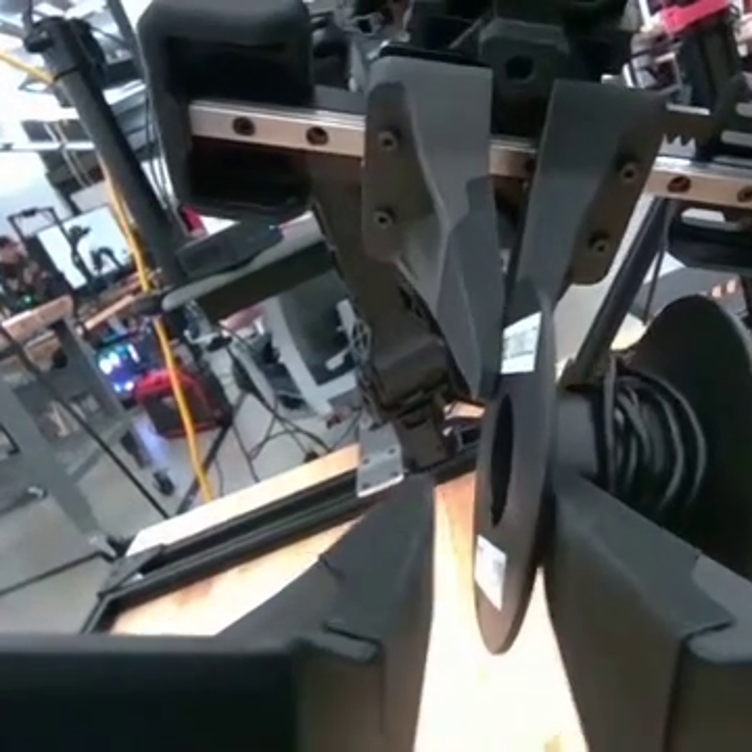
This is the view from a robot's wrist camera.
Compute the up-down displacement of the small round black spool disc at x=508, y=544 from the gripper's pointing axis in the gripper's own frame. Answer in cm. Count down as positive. 0.5
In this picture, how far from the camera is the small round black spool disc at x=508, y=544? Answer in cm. 10.7
